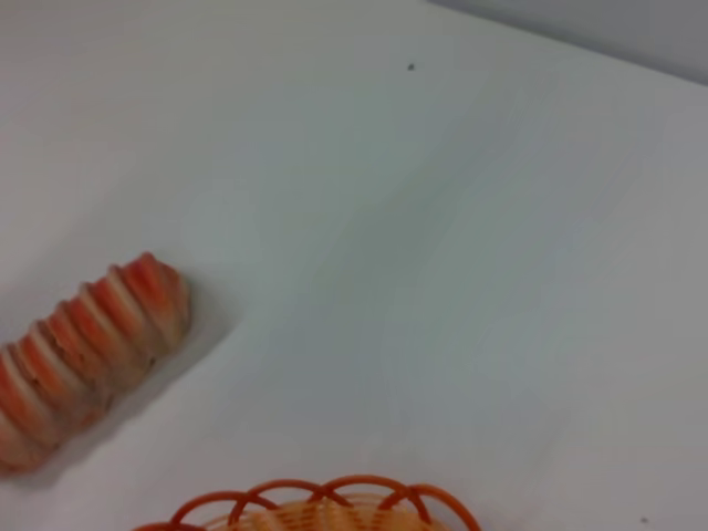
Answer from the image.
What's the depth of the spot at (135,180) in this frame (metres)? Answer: That's 0.458 m.
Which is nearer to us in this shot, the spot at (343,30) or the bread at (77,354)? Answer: Closer: the bread at (77,354)
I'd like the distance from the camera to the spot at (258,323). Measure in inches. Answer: I'd say 14.4 in.
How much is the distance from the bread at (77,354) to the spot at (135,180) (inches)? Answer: Estimated: 6.2 in.
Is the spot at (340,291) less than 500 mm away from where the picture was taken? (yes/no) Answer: Yes.
